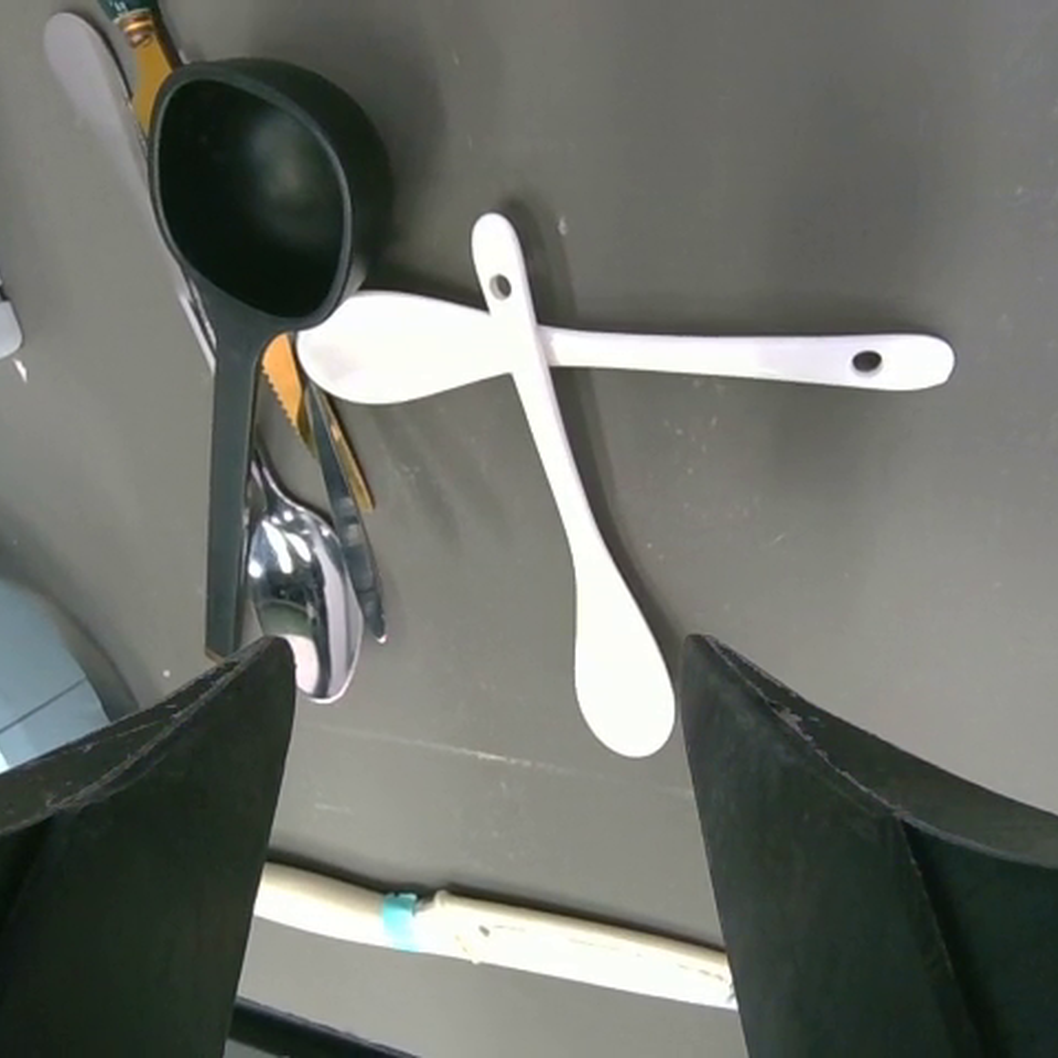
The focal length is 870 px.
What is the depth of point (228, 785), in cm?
11.1
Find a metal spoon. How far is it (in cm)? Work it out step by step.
Position in the image: (298, 578)
Opposite edges: (259, 447), (332, 699)
Size in the image = √((332 - 259)² + (699 - 447)²) = 262 px
Actual size ≈ 6.9 cm
Distance from the camera = focal length × actual size / size in the image = 870 × 6.9 / 262 = 22.9 cm
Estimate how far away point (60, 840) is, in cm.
7.0
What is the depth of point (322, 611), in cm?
22.4
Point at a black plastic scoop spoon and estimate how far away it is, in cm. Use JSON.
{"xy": [270, 166], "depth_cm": 16.7}
